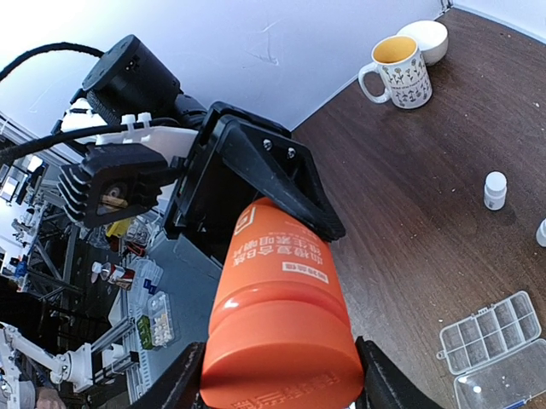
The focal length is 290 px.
the spot at pixel (55, 313) range from camera = 221.2 centimeters
dist the spot at pixel (357, 18) to the spot at pixel (467, 285) = 60.5 centimeters
farther object (the spot at pixel (270, 115) | the spot at pixel (108, 287)) = the spot at pixel (108, 287)
distance from the spot at pixel (108, 287) to the spot at pixel (334, 262) = 274.1 centimeters
